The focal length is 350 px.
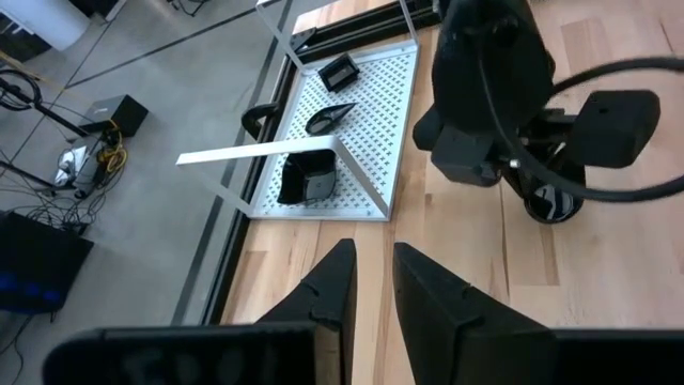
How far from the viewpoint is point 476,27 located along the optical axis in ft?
0.575

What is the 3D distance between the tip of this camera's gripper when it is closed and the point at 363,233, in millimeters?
329

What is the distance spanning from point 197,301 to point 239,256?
137.6 centimetres

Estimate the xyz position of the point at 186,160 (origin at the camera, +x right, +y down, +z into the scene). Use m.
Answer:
(-0.189, -0.041, 0.412)

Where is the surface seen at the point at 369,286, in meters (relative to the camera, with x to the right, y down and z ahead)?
(0.028, 0.105, 0.400)

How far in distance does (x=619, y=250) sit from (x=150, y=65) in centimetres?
414.8

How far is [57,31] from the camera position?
4157 millimetres

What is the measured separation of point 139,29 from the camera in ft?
13.677

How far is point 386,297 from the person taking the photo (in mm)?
384

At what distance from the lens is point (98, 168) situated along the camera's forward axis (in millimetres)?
2786

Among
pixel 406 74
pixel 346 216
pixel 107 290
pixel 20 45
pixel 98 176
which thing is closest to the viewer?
pixel 346 216

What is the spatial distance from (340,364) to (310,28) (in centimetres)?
79.3

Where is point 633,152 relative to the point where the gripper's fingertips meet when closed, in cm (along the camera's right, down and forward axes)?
(18.0, -4.7, 11.5)

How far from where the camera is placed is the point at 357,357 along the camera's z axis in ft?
1.201

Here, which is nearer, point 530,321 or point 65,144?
point 530,321

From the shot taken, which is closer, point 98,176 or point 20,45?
point 98,176

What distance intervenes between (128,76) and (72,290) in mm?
2356

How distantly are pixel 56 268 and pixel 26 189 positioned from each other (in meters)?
1.298

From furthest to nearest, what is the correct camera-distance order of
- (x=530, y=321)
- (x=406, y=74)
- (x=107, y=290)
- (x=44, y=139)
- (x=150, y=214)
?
(x=44, y=139) → (x=150, y=214) → (x=107, y=290) → (x=406, y=74) → (x=530, y=321)

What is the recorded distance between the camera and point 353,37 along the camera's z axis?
24.79 inches

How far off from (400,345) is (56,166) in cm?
362.3

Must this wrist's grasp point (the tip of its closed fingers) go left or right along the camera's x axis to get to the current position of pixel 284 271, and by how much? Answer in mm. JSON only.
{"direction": "left", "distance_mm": 91}

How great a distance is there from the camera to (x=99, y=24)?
4621mm

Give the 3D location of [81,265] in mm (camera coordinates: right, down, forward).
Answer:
(-1767, 471, 2297)

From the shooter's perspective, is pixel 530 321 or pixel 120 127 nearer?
pixel 530 321

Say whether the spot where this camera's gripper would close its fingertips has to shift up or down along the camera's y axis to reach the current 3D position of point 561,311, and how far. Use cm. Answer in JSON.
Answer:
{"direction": "down", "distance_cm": 8.5}

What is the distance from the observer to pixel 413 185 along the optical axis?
440mm
